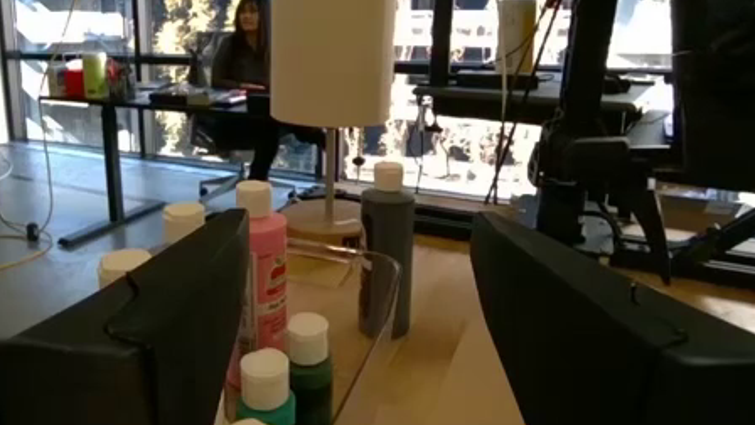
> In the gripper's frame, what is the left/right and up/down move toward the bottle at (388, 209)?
5.9 centimeters to the right; 16.9 centimeters down
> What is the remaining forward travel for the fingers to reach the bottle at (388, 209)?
33.8 centimeters
